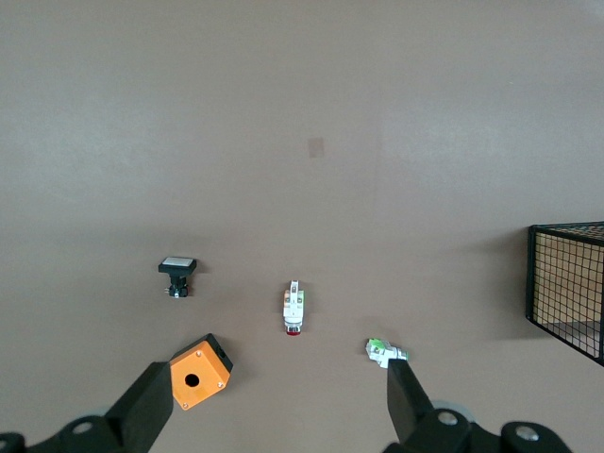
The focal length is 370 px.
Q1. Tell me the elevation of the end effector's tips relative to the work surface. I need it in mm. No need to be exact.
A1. Roughly 418 millimeters

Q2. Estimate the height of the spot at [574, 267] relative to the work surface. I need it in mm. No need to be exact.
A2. Roughly 81 millimeters

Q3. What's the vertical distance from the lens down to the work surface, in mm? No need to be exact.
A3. Roughly 571 millimeters

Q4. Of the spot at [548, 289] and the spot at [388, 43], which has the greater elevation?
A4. The spot at [548, 289]

